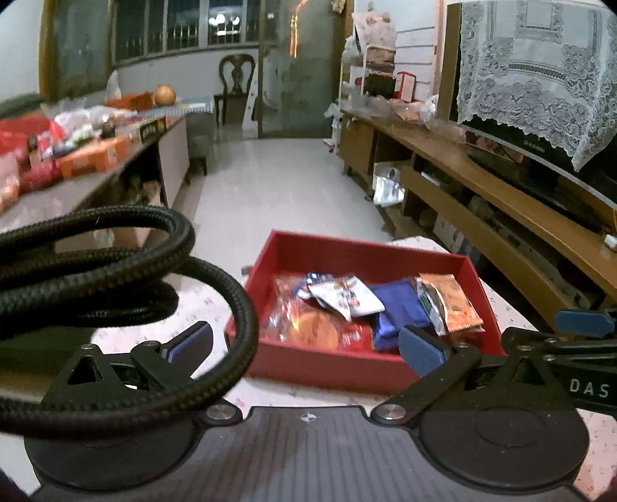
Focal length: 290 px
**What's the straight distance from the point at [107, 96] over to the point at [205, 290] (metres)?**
1.630 m

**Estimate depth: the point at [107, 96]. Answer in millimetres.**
1167 mm

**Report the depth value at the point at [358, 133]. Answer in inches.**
52.2 in

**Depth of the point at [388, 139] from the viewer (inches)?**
46.4 in

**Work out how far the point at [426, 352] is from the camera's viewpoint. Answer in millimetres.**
104 mm

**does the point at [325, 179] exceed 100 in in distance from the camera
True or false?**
False

